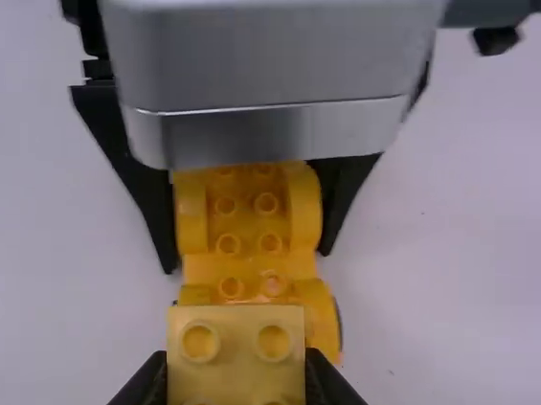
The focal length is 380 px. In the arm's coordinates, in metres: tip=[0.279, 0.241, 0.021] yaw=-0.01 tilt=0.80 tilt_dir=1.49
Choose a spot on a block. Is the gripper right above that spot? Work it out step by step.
Block: pixel (236, 384)
Going straight down, the gripper lands at: (238, 371)
Offset right in the picture ≈ -0.001 m
Offset up in the picture ≈ -0.002 m
Picture right, in the arm's axes = (cos(yaw), sin(yaw)) = (cos(-0.01), sin(-0.01)) = (1.000, -0.010)
Picture up, in the arm's axes = (-sin(yaw), cos(yaw)) = (0.010, 1.000)
Move = offset right × picture right + offset up × picture up = -0.001 × (1.000, -0.010) + (-0.002) × (0.010, 1.000) = (-0.001, -0.002) m
Goal = tip + move = (0.279, 0.241) + (-0.001, -0.002) = (0.278, 0.239) m
Length of the move = √((-0.001)² + (-0.002)²) = 0.002 m
Lined up (within 0.02 m)? 0.002 < 0.02, so yes
